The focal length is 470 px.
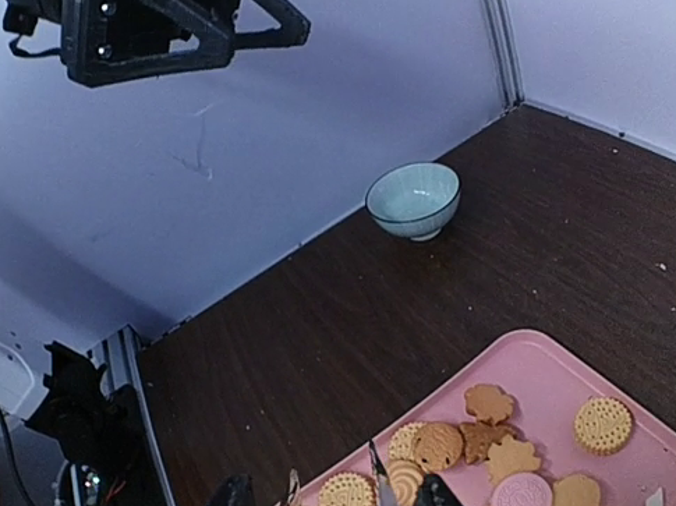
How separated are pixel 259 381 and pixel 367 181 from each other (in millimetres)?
352

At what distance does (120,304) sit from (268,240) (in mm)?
231

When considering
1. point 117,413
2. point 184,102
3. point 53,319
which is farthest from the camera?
point 53,319

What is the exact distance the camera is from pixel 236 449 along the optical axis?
0.430 m

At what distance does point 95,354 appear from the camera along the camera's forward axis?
606 millimetres

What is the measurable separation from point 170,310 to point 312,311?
0.789 ft

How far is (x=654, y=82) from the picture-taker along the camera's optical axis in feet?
1.630

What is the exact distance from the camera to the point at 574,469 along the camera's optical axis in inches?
12.14

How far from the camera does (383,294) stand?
0.519 m

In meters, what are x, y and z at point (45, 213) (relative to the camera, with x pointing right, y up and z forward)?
(-0.366, 0.047, 0.512)

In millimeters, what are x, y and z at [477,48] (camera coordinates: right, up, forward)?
(225, 326, 687)

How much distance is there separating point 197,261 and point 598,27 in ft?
2.114

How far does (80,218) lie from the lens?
53.6 centimetres

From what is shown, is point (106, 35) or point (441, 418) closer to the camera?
point (106, 35)

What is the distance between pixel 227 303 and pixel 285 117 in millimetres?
253

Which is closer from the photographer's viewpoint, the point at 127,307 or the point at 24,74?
the point at 24,74

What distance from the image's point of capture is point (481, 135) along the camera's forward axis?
2.241 feet

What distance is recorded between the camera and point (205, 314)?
0.594 metres

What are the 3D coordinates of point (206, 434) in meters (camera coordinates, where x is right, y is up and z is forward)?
(-0.135, -0.188, 0.454)

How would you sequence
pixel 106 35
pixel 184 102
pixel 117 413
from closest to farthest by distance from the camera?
pixel 106 35 → pixel 117 413 → pixel 184 102

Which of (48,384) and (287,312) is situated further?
(287,312)

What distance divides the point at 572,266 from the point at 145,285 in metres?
0.535

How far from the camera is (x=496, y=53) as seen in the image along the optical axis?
0.704 meters
